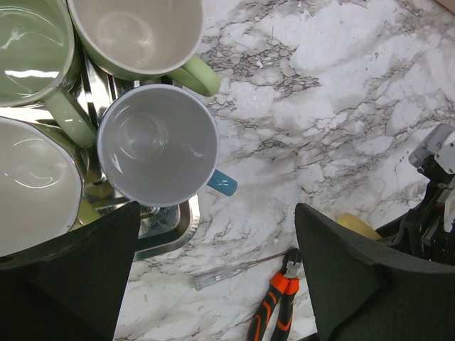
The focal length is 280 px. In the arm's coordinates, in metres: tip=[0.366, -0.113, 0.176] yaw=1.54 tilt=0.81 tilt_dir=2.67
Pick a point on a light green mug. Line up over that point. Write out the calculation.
Light green mug: pixel (40, 58)
Where the gripper would land: (186, 188)
Error right in the picture ≈ -0.098 m
Error up in the picture ≈ 0.102 m
Picture right, in the arm's axes = (cos(yaw), sin(yaw)) = (cos(1.54), sin(1.54)) = (0.031, 1.000)
Picture up, in the arm's axes = (-sin(yaw), cos(yaw)) = (-1.000, 0.031)
Move = error right * picture right + error up * picture up = -0.098 * (0.031, 1.000) + 0.102 * (-1.000, 0.031) = (-0.105, -0.095) m
Goal = tip + move = (0.366, -0.113) + (-0.105, -0.095) = (0.261, -0.208) m
Length of the move = sqrt((-0.105)^2 + (-0.095)^2) = 0.142 m
Already lined up (within 0.02 m)? 0.142 >= 0.02, so no
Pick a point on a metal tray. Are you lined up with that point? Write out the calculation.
Metal tray: pixel (168, 227)
Where the gripper would land: (186, 188)
Error right in the picture ≈ 0.005 m, after correcting for the viewing angle (in raw pixels, the point is left of the landing spot)
Error up in the picture ≈ -0.064 m
Picture right, in the arm's axes = (cos(yaw), sin(yaw)) = (cos(1.54), sin(1.54)) = (0.031, 1.000)
Picture up, in the arm's axes = (-sin(yaw), cos(yaw)) = (-1.000, 0.031)
Move = error right * picture right + error up * picture up = 0.005 * (0.031, 1.000) + (-0.064) * (-1.000, 0.031) = (0.064, 0.003) m
Goal = tip + move = (0.366, -0.113) + (0.064, 0.003) = (0.430, -0.110) m
Length of the move = sqrt(0.064^2 + 0.003^2) = 0.064 m
Lined up (within 0.02 m)? 0.064 >= 0.02, so no
